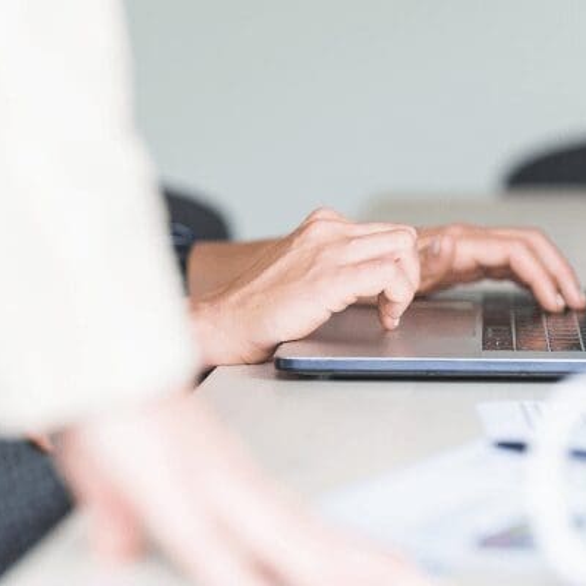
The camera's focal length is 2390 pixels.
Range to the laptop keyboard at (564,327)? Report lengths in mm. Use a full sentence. The depth of the laptop keyboard at (564,327) is 1421 millimetres.
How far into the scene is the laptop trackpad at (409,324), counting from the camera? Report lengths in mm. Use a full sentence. In this image, the depth of the laptop trackpad at (409,324) is roughly 1408 millimetres.
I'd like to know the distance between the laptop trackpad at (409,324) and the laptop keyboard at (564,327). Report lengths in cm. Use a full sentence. As the crow flies, the laptop trackpad at (409,324) to the laptop keyboard at (564,327) is 9 centimetres.
